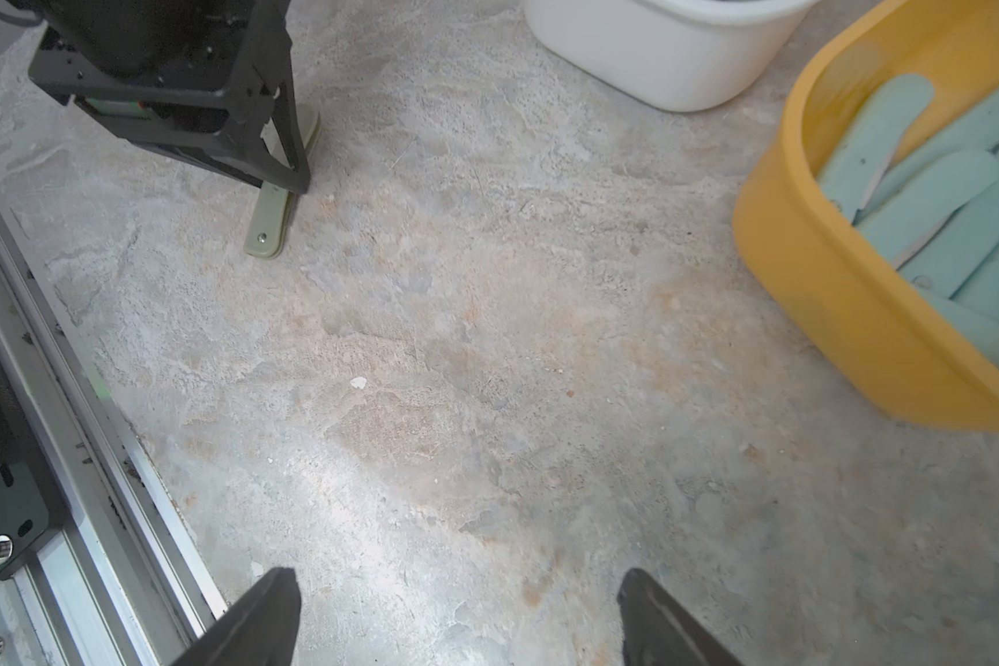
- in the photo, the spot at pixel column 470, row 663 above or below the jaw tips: below
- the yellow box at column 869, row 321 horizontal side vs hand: right
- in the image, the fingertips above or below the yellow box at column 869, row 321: below
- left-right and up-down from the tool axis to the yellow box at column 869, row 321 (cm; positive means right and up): [15.8, 3.4]
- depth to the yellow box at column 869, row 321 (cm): 14.9
